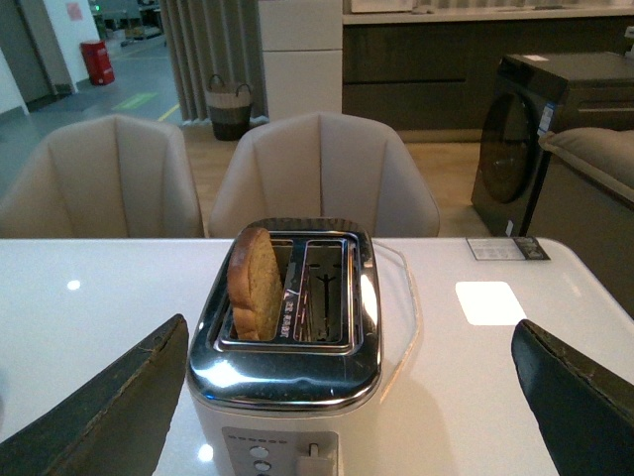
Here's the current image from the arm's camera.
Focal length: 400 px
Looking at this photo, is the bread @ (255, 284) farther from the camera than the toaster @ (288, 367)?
Yes
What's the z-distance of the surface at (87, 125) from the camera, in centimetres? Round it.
94 centimetres.
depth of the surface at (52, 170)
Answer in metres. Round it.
Its depth is about 0.93 metres.
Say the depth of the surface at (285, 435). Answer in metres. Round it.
The surface at (285, 435) sits about 0.28 metres away.
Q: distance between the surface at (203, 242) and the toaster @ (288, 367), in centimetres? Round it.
That's roughly 56 centimetres.
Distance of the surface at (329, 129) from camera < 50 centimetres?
No
